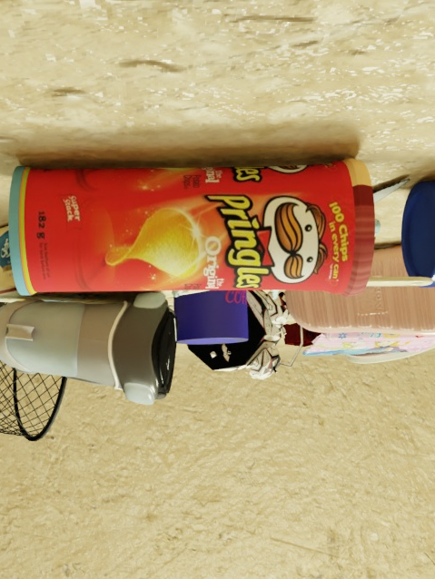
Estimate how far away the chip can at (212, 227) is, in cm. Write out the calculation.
Opposite edges: (7, 227), (374, 227)
True size across the line of sight ≈ 23.0 cm
Size in pixels = 374 - 7 = 367 px
Focal length ≈ 830 px
Depth = focal length · true size / size in pixels = 830 · 23.0 / 367 = 52.0 cm
